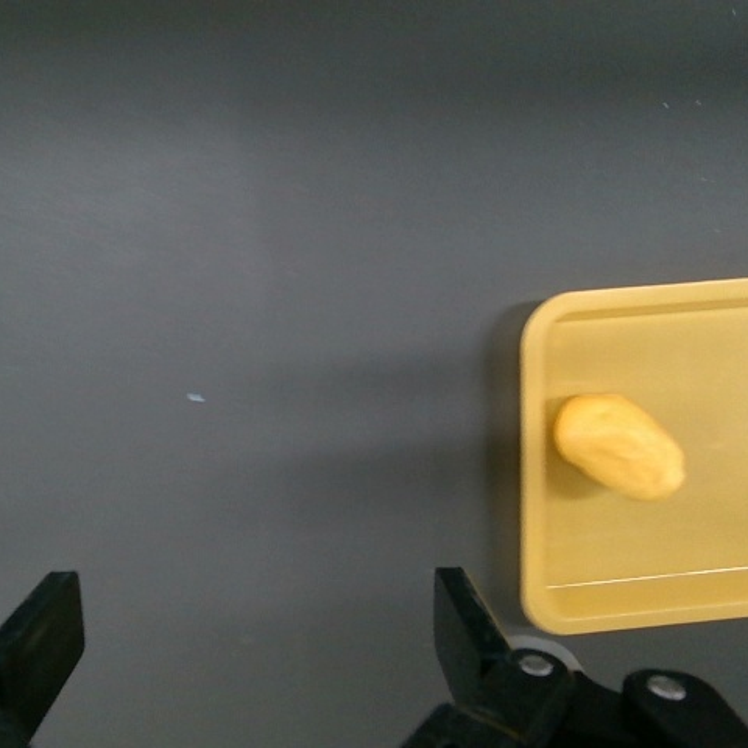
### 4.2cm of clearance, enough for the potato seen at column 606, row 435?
No

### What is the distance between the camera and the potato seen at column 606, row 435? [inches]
16.2in

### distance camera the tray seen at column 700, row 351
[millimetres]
455mm

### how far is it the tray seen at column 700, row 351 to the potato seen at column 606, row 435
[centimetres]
11.9cm

